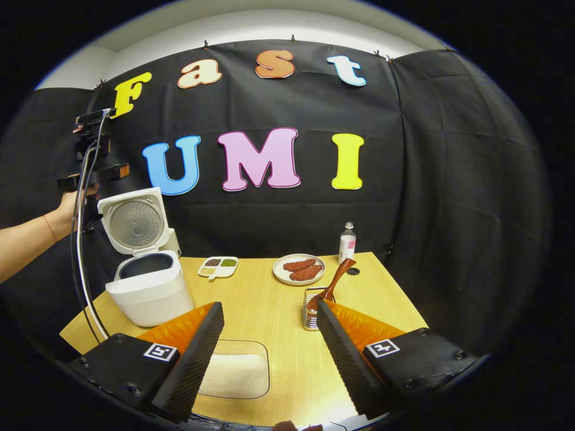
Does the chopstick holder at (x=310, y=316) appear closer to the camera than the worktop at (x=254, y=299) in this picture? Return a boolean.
True
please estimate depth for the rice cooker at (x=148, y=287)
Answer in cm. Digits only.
33.8
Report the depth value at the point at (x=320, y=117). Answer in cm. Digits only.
78.1
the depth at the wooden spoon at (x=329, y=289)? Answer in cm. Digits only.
43.4
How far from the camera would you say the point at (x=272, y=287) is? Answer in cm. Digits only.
60.3
